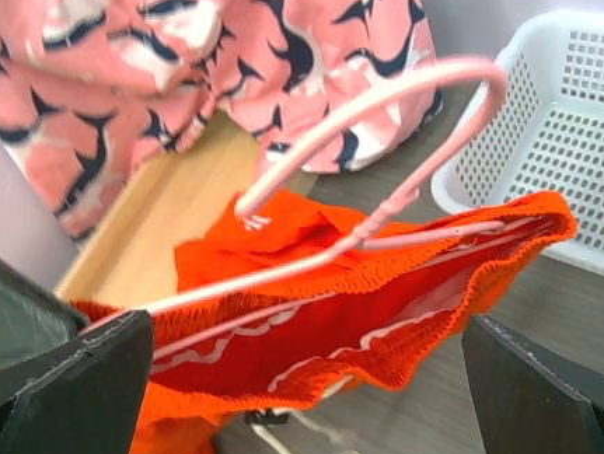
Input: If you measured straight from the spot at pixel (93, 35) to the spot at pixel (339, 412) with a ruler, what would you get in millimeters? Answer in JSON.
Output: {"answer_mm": 463}
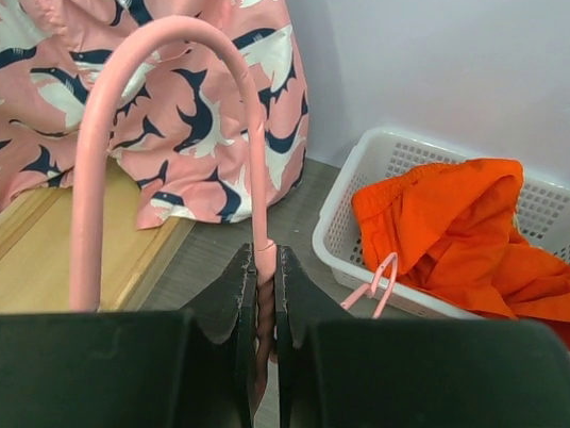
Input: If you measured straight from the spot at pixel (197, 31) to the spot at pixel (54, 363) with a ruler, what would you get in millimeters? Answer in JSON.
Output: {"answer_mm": 76}
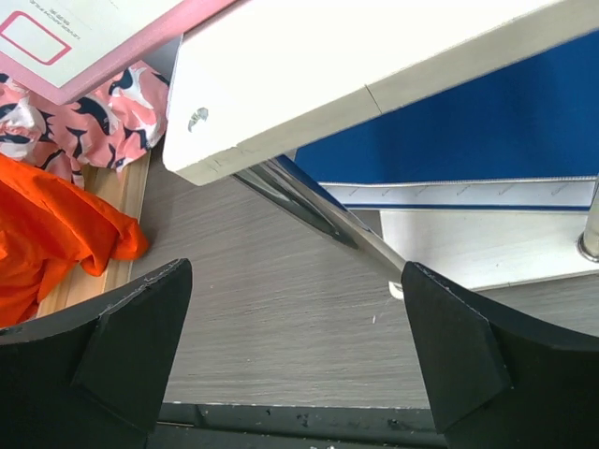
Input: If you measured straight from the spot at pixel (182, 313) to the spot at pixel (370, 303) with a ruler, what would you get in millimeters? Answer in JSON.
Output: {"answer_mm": 341}
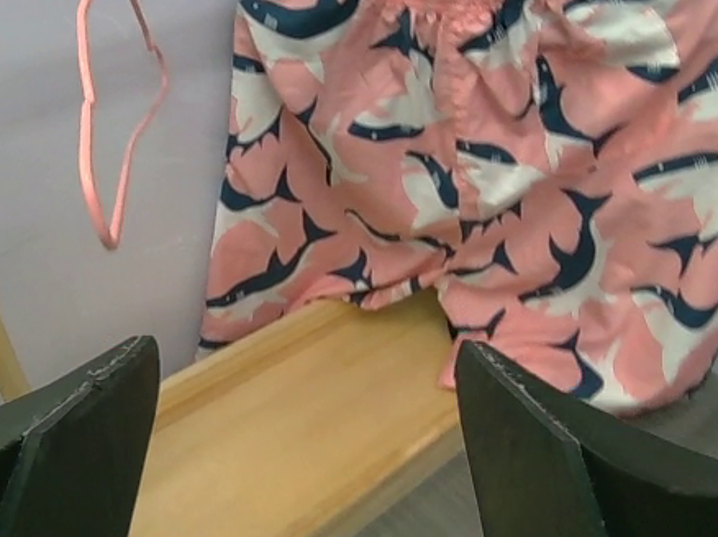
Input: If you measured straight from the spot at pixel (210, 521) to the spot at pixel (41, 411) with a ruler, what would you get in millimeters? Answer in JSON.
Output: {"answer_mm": 519}
